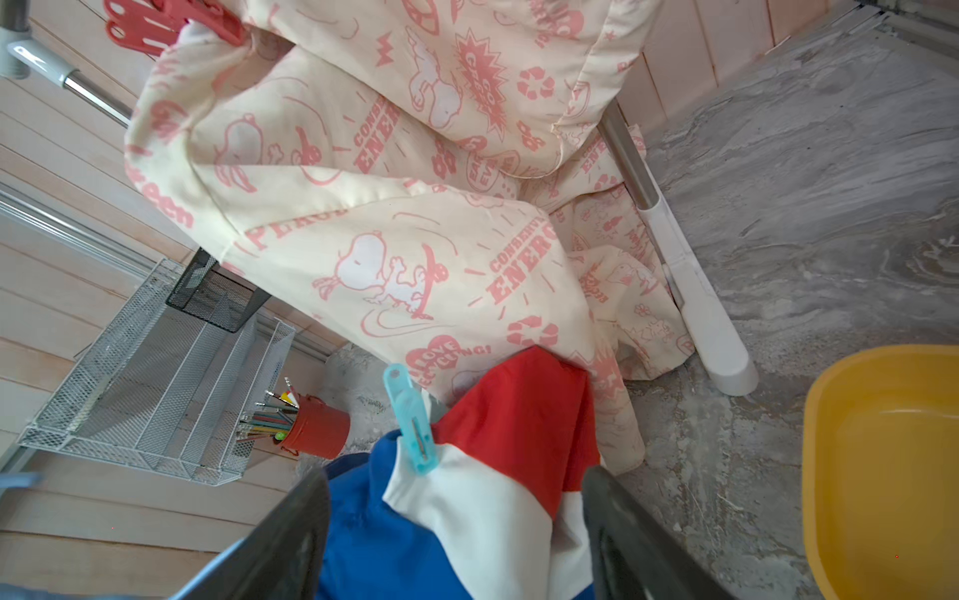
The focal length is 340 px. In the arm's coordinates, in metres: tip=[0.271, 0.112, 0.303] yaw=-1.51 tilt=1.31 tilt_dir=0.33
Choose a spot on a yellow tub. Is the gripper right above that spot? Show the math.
Yellow tub: pixel (850, 492)
Spot straight below the gripper: (732, 575)
Gap right in the picture ≈ 0.089 m
Gap up in the picture ≈ 0.038 m
Picture right, in the arm's axes = (cos(yaw), sin(yaw)) = (cos(-1.51), sin(-1.51)) = (0.061, -0.998)
Picture up, in the arm's axes = (-sin(yaw), cos(yaw)) = (0.998, 0.061)
Move = gap right × picture right + gap up × picture up = 0.089 × (0.061, -0.998) + 0.038 × (0.998, 0.061) = (0.043, -0.087) m
Target = tip + move = (0.271, 0.112) + (0.043, -0.087) = (0.314, 0.025) m
Length of the move = √(0.043² + (-0.087)²) = 0.097 m
Lined up (within 0.02 m)? 0.097 ≥ 0.02, so no
